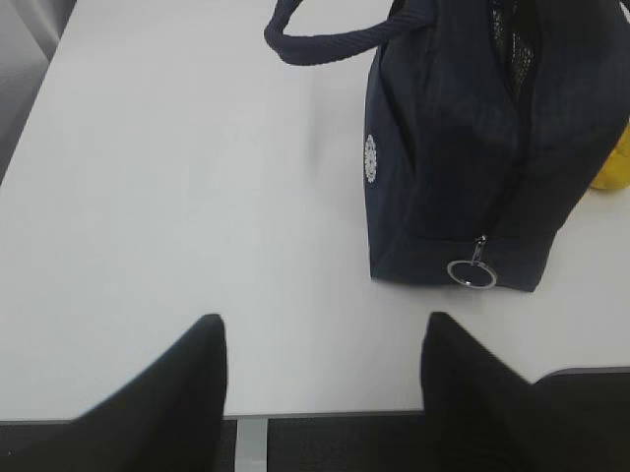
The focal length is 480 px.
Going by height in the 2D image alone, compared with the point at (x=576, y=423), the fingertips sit higher.
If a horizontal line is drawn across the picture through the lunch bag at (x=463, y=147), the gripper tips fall below it.
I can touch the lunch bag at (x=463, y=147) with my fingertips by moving 6.5 centimeters right, 2.4 centimeters up and 11.9 centimeters forward.
